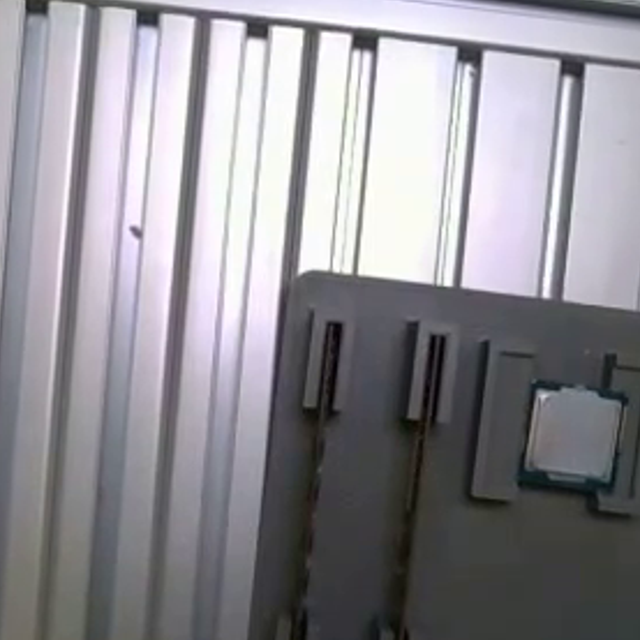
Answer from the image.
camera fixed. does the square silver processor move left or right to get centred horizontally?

left

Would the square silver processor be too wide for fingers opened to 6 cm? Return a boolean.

false

